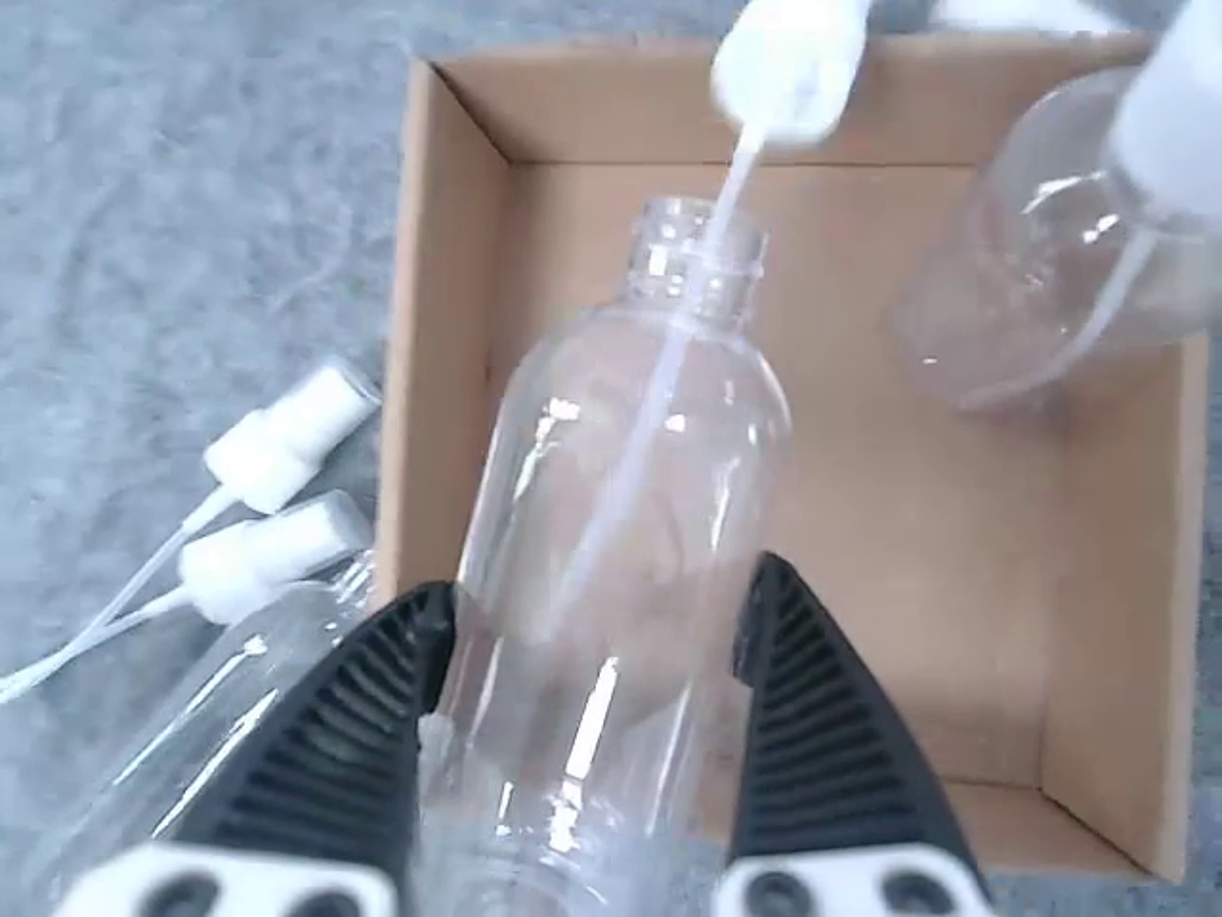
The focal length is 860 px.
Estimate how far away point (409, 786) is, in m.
0.092
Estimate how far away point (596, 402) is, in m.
0.126
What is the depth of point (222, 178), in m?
0.259
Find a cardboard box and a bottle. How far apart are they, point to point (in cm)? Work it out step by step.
Cardboard box: at (1007, 572), depth ~ 21.0 cm
Bottle: at (579, 696), depth ~ 12.4 cm
Gap across the image ~ 9.9 cm
Depth gap = 21.0 - 12.4 = 8.6 cm
Straight-line distance = sqrt(gap across the image**2 + depth gap**2) = sqrt(9.9**2 + 8.6**2) = 13.1 cm
